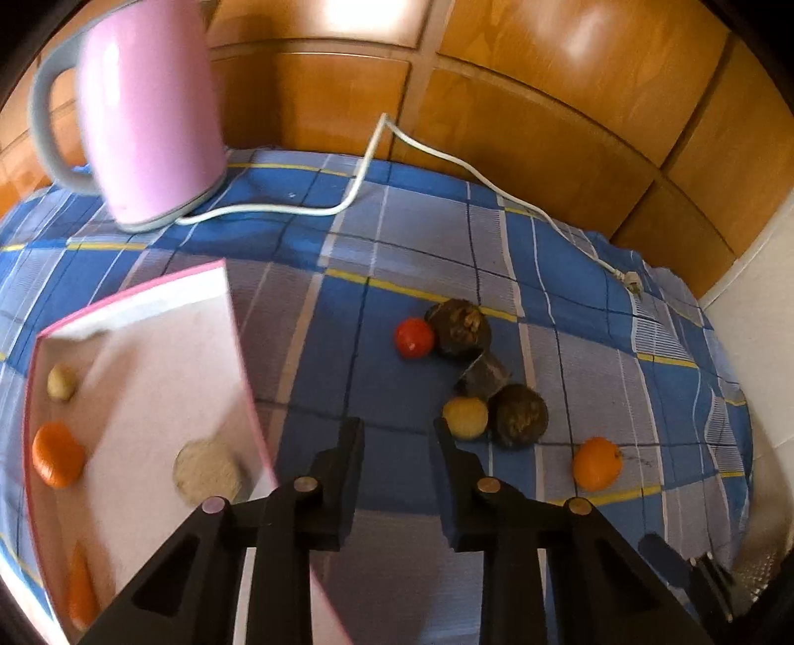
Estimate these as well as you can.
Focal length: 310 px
<question>Suppose a cable pulls the dark cylinder at (484, 377) and the rough beige disc toward the lens at the same speed. Does the rough beige disc arrive first?</question>
<answer>yes</answer>
<question>If the dark brown lumpy ball at (459, 329) and the rough beige disc were lined up directly in front of the lens without changing how far each is from it, which would stay fully visible, the dark brown lumpy ball at (459, 329) or the rough beige disc?</question>
<answer>the rough beige disc</answer>
<question>Viewed from the camera, which direction does the rough beige disc move if it trades places with the dark brown lumpy ball at (459, 329): right or left?</question>
<answer>right</answer>
<question>Suppose a tracker confused the two and placed the dark cylinder at (484, 377) at the rough beige disc's location. In the image, is its error toward the left or right?</question>
<answer>left</answer>
<question>The blue checked cloth at (571, 278) would end up on which side, left or right, if the picture were turned through 180°?</question>
<answer>left</answer>
